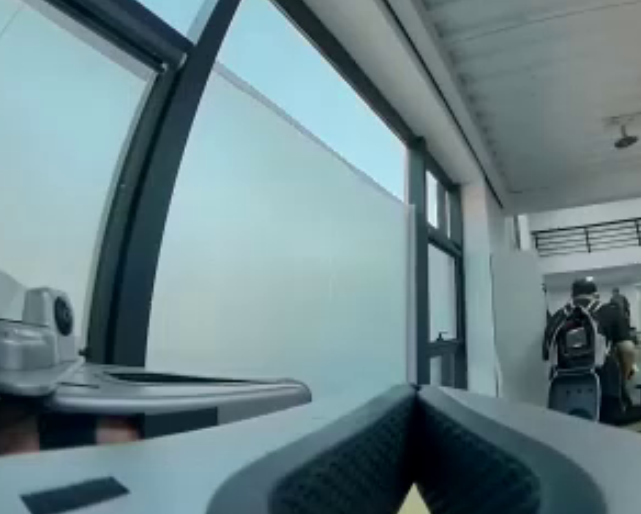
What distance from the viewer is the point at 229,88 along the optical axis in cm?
111.8

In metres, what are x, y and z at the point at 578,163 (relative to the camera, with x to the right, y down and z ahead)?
(2.641, -0.961, 2.675)

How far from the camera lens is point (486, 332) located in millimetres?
2504

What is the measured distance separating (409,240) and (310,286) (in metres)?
1.00

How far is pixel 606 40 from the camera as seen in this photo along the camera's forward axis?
4.137 ft

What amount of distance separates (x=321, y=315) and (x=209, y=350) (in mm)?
519

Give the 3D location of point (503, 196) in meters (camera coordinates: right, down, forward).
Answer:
(2.134, -0.703, 3.457)

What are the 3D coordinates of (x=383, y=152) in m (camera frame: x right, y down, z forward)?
(0.376, -0.659, 2.009)

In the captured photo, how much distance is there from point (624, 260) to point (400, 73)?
6354 mm

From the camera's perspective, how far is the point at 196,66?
87.8 centimetres

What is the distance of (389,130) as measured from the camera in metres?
2.11

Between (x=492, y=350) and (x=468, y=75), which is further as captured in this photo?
(x=492, y=350)

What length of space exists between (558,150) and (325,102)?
2.46m

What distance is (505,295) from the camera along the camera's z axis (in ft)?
8.13

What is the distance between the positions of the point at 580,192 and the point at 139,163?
13.539ft

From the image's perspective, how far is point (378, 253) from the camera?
71.07 inches

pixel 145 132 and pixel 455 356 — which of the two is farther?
pixel 455 356

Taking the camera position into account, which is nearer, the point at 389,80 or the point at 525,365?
the point at 389,80

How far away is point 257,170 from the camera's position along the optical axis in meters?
1.21

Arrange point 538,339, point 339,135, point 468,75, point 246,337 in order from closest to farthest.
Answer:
point 246,337, point 339,135, point 468,75, point 538,339

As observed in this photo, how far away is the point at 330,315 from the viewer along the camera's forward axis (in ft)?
4.73

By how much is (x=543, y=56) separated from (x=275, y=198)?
188.6 cm

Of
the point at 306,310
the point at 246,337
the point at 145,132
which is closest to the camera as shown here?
the point at 145,132
